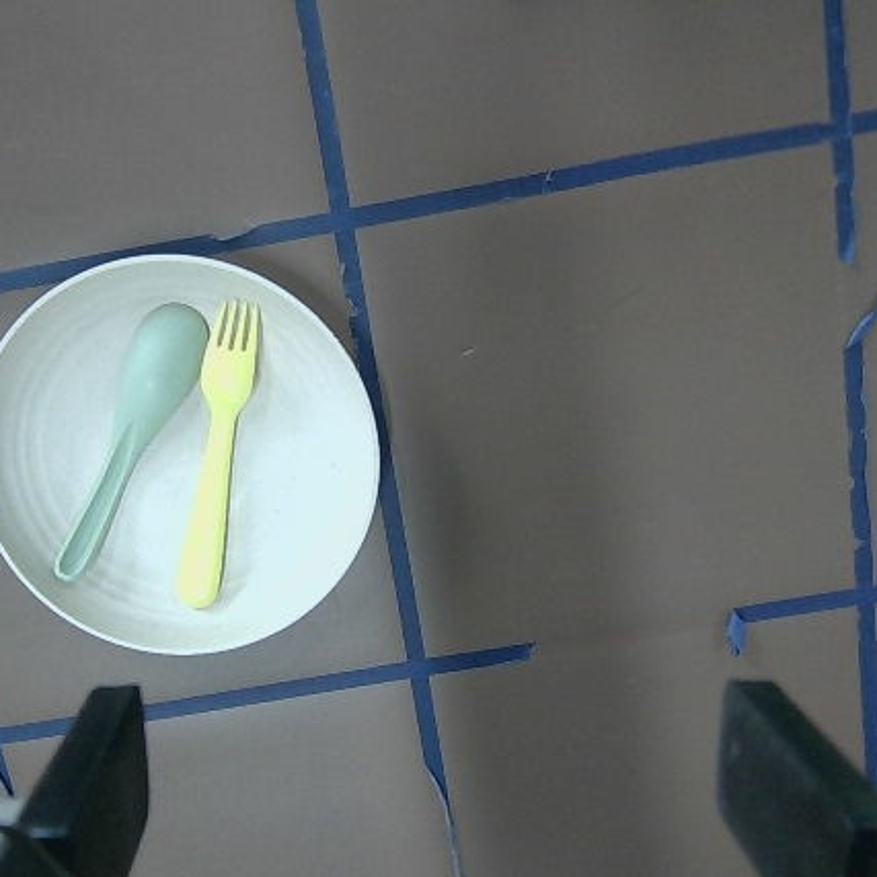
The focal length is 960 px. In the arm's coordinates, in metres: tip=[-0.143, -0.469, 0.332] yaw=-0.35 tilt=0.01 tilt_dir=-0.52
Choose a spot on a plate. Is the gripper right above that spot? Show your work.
Plate: pixel (304, 477)
Going straight down, the gripper lands at: (391, 413)
Offset right in the picture ~ -0.045 m
Offset up in the picture ~ -0.031 m
Picture right, in the arm's axes = (cos(yaw), sin(yaw)) = (cos(-0.35), sin(-0.35)) = (0.939, -0.343)
Picture up, in the arm's axes = (-sin(yaw), cos(yaw)) = (0.343, 0.939)
Move = offset right * picture right + offset up * picture up = -0.045 * (0.939, -0.343) + (-0.031) * (0.343, 0.939) = (-0.053, -0.014) m
New position = tip + move = (-0.143, -0.469) + (-0.053, -0.014) = (-0.196, -0.483) m
Distance to move = sqrt((-0.053)**2 + (-0.014)**2) = 0.055 m
Lined up (within 0.02 m)? 0.055 >= 0.02, so no
